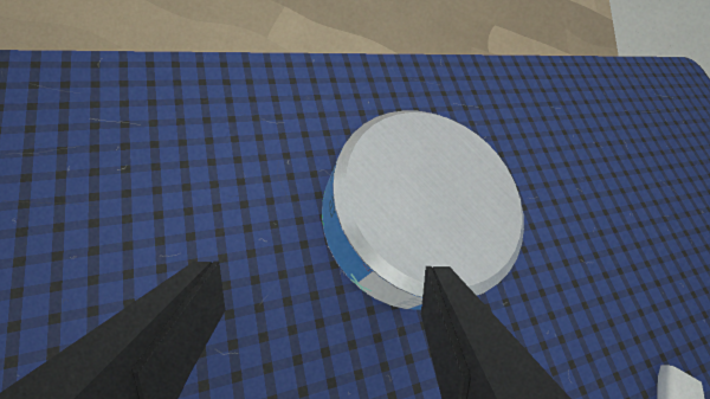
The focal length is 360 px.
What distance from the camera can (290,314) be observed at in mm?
146

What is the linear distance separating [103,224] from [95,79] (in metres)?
0.071

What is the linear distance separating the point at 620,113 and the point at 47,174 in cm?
33.5

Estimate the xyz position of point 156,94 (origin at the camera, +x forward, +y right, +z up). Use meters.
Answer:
(0.170, -0.093, 0.049)

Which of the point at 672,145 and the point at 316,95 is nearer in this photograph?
the point at 316,95

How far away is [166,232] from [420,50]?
7.12 inches

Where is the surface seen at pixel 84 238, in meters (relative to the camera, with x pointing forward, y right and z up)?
(0.138, -0.103, -0.015)

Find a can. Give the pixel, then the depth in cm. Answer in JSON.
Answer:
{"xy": [420, 207], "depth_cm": 14.0}

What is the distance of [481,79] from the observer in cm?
23.2

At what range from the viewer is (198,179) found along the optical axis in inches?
6.24

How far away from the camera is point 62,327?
0.412 feet

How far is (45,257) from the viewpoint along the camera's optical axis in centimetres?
13.3

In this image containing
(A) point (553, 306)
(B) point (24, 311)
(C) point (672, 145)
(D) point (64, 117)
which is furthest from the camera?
(C) point (672, 145)

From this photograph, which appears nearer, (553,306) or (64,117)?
(64,117)

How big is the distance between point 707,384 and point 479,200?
0.534 ft

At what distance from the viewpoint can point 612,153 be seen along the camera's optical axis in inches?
9.27

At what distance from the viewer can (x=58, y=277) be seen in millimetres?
131

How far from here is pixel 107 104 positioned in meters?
0.162
